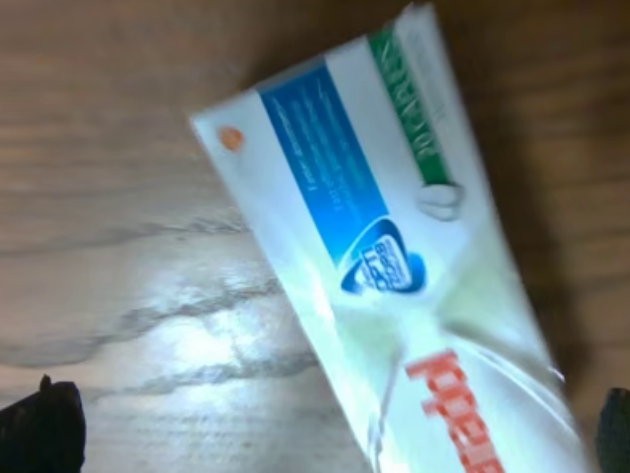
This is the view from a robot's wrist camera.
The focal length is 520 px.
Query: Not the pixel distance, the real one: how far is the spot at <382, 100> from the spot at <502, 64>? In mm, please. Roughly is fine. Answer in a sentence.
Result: That's roughly 39 millimeters.
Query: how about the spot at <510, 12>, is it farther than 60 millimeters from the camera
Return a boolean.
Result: true
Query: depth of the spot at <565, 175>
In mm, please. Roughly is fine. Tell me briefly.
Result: Roughly 124 millimeters from the viewpoint.
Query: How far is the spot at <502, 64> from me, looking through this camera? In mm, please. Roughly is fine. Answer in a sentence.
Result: It's about 118 millimeters away.
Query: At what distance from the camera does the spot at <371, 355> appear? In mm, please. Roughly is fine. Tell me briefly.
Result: Close to 114 millimeters.
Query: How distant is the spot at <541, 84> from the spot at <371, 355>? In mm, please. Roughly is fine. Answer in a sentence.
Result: They're about 73 millimeters apart.
